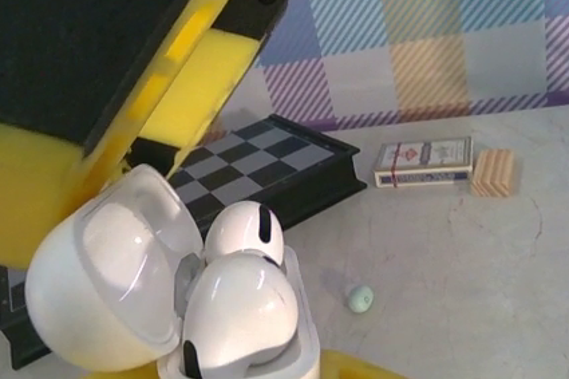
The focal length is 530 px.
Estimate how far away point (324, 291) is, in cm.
40.4
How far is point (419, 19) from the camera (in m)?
0.64
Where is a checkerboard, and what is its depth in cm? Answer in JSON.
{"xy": [255, 173], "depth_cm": 52.4}
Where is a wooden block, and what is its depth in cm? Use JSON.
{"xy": [492, 172], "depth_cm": 46.3}
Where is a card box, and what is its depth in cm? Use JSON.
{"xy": [425, 160], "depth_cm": 50.1}
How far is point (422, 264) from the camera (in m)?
0.40
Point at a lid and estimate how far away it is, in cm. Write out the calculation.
Location: (107, 284)
Edge pixels: (71, 216), (172, 351)
Span in pixels = sqrt((172 - 71)^2 + (351 - 216)^2) = 169 px
Real span ≈ 2.0 cm
Distance from the camera = focal length * real span / span in pixels = 530 * 2.0 / 169 = 6.3 cm
